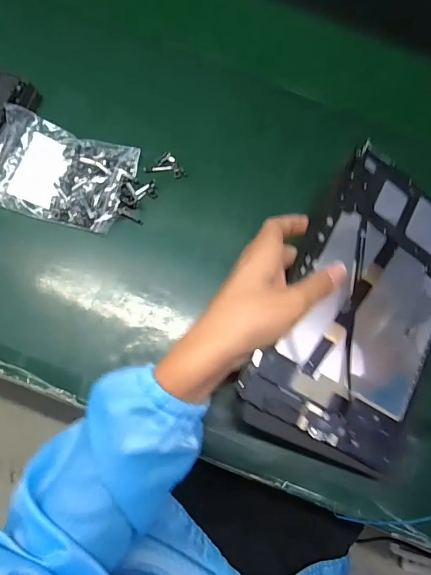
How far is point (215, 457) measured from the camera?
0.348 meters

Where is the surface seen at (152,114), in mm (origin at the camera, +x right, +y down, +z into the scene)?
(-66, -188, 462)

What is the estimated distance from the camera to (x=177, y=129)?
0.455 meters

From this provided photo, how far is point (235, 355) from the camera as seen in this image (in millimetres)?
273

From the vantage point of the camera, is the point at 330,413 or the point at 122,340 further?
the point at 122,340

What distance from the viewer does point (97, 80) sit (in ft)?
1.574

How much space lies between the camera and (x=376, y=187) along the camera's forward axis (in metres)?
0.343

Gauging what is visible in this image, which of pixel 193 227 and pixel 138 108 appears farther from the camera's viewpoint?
pixel 138 108

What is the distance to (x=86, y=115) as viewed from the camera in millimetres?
450

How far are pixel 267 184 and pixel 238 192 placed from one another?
3.1 centimetres

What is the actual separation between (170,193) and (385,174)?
208mm

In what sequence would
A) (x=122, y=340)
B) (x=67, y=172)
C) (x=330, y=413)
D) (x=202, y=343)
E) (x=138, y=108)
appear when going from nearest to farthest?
(x=202, y=343) < (x=330, y=413) < (x=122, y=340) < (x=67, y=172) < (x=138, y=108)

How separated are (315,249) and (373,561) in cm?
99.4

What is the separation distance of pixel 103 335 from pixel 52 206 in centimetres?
13.9

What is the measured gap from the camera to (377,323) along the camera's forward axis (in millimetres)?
436

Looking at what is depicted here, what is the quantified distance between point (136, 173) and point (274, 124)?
172mm

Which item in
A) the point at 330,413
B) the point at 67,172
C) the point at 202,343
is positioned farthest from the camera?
the point at 67,172

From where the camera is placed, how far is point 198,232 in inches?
16.25

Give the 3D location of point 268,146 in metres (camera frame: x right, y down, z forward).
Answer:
(0.060, -0.152, 0.446)

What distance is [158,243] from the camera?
412 millimetres

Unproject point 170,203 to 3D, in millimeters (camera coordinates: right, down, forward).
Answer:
(-44, -85, 421)

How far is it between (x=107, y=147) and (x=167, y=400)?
0.283m
